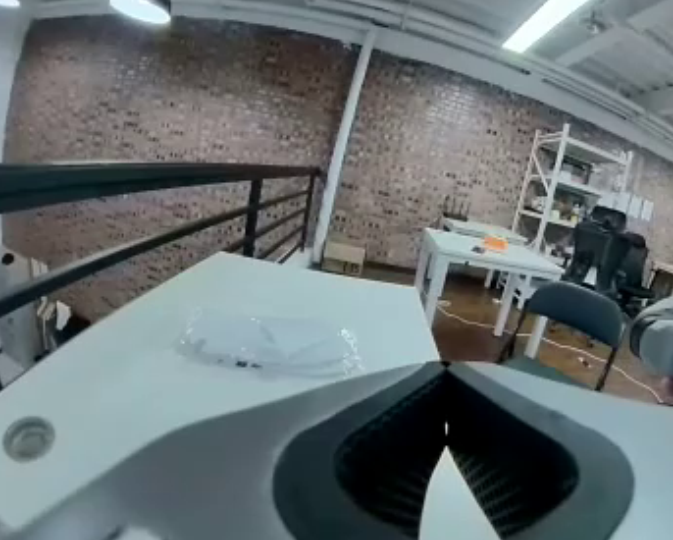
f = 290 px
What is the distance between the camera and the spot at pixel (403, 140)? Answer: Somewhere near 278 centimetres.
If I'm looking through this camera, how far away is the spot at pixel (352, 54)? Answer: I'd say 258 centimetres.
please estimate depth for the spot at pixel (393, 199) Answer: Somewhere near 298 centimetres.
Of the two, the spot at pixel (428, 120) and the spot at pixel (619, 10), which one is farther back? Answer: My answer is the spot at pixel (428, 120).
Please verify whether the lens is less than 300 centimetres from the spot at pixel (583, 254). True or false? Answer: True.
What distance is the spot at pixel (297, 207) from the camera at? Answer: It's roughly 314 centimetres from the lens.
